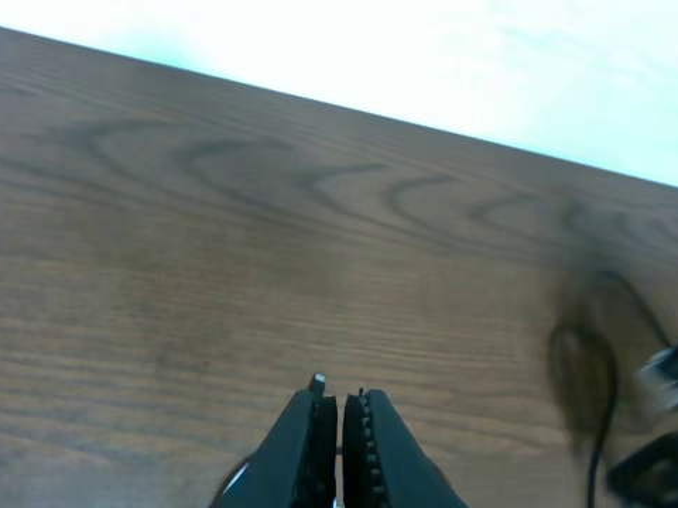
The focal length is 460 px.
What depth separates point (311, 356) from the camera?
388 millimetres

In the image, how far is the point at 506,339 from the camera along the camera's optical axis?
464 mm

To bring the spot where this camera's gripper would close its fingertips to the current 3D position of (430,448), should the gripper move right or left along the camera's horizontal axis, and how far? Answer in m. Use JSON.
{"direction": "right", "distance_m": 0.079}

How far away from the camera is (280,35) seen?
1.360 feet

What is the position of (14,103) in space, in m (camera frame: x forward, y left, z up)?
(0.378, 0.269, 0.125)

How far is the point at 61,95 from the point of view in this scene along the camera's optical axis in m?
0.395

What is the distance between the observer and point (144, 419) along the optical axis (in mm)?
328

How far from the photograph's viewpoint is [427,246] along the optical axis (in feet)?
1.551

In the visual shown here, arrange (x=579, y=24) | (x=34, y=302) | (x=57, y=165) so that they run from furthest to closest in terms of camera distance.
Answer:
(x=579, y=24) → (x=57, y=165) → (x=34, y=302)

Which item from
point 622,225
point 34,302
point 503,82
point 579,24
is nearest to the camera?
point 34,302

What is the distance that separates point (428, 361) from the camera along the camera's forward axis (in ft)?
1.391

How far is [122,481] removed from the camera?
0.309 m

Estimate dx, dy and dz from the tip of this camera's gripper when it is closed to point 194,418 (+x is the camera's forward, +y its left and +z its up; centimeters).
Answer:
(24.4, 10.6, -8.8)

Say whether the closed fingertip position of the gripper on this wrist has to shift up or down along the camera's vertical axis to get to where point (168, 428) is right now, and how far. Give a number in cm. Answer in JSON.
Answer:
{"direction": "down", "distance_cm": 9.2}

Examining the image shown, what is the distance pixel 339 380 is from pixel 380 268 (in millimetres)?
115

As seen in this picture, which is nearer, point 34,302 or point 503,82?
point 34,302

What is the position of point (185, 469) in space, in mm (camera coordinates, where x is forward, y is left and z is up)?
(325, 109, -154)

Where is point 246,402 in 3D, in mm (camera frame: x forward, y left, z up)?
(356, 72, -116)

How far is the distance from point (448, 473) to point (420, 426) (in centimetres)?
4.5

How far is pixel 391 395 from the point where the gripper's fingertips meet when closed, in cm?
32.0

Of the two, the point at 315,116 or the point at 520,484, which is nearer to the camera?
the point at 520,484

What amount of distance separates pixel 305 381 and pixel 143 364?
0.414 ft

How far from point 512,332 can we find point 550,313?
6.0 centimetres

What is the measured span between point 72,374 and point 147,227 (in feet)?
0.410

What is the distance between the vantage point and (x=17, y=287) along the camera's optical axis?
0.330 metres

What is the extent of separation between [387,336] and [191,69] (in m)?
0.320

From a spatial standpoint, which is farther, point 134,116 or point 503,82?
point 503,82
